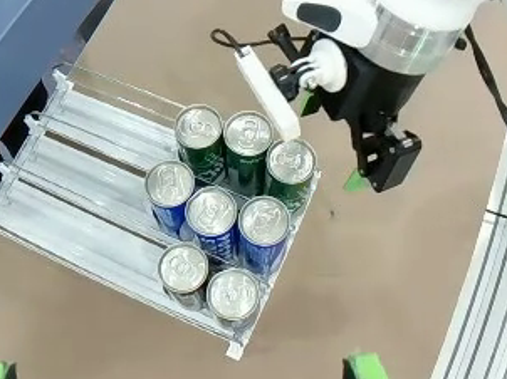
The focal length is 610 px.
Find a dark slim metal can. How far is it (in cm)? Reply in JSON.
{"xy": [200, 128], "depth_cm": 63.1}
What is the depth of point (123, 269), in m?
0.727
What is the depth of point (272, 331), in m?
0.689
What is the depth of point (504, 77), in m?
0.773
